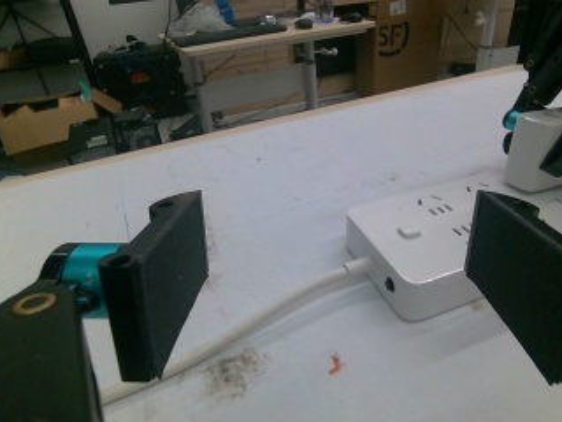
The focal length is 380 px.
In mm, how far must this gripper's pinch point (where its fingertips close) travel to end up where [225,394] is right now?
124

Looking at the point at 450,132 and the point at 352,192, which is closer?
the point at 352,192

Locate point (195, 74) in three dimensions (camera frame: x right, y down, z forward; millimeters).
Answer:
(-384, -619, 1756)

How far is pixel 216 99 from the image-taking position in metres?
1.917

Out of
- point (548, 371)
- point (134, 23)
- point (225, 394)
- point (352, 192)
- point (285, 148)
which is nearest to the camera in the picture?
point (548, 371)

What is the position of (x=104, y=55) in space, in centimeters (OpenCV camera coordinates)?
(-113.2, -100.2, 251.8)

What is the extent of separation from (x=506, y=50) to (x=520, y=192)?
2398 mm

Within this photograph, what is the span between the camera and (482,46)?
2145mm

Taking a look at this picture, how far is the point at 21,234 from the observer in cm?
34.5

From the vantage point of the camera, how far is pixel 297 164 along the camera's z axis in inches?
15.92

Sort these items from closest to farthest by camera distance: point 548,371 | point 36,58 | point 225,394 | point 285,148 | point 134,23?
point 548,371 → point 225,394 → point 285,148 → point 36,58 → point 134,23

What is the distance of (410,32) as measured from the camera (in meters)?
2.538

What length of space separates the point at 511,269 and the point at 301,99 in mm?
2357

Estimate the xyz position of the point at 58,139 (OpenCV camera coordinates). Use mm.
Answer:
(-1221, -393, 2170)

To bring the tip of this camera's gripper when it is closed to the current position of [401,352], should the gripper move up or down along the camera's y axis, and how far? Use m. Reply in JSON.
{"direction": "down", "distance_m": 0.068}

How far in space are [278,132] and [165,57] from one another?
2.373 m

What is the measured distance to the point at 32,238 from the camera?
33.8 centimetres

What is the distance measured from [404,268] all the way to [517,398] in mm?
80

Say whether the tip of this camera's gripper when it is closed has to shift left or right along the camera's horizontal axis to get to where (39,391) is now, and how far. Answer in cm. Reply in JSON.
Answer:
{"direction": "left", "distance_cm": 4.5}

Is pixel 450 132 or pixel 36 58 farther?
pixel 36 58

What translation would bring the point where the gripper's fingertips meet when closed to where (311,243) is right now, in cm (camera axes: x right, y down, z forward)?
(0.7, 1.7, 17.5)

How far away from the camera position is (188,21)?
157.3cm

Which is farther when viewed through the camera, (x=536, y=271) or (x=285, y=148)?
(x=285, y=148)

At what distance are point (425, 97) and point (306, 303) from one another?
0.437m

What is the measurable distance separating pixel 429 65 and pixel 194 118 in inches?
67.78

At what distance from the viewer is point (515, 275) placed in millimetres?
86

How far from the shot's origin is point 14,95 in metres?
2.714
